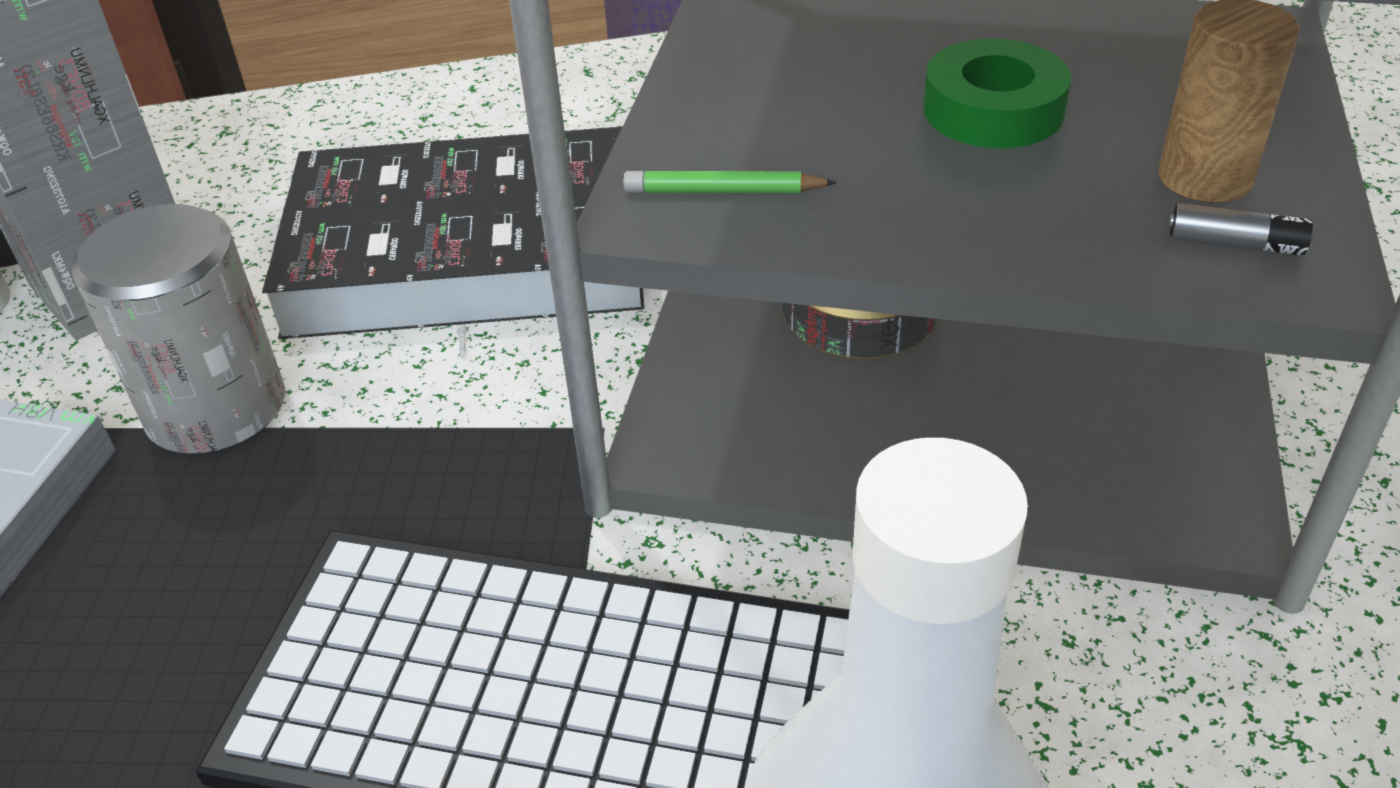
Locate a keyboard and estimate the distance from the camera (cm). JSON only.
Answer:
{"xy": [516, 677], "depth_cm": 54.9}

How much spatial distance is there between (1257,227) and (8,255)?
27.64 inches

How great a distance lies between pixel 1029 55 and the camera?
1.942 feet

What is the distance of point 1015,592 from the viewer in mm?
591

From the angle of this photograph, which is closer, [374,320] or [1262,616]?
[1262,616]

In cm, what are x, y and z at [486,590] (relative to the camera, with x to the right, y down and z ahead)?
(-9.5, 8.7, 58.0)

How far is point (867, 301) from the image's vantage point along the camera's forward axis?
20.26 inches

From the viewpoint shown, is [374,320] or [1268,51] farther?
[374,320]

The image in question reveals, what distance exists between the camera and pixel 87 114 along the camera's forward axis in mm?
686

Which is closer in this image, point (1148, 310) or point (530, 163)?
point (1148, 310)

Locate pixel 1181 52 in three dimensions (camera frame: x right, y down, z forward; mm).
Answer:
(231, -164, 626)

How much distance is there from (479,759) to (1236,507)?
1.171ft

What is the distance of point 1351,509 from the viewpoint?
61.8 centimetres

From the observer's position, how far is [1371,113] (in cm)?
86.6

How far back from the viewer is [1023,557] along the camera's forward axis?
1.957 ft

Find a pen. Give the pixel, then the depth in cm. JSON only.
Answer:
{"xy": [722, 182], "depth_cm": 54.9}

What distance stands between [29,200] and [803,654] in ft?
1.543

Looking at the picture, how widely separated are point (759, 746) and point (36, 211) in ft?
1.566

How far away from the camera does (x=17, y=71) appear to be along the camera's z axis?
2.136ft
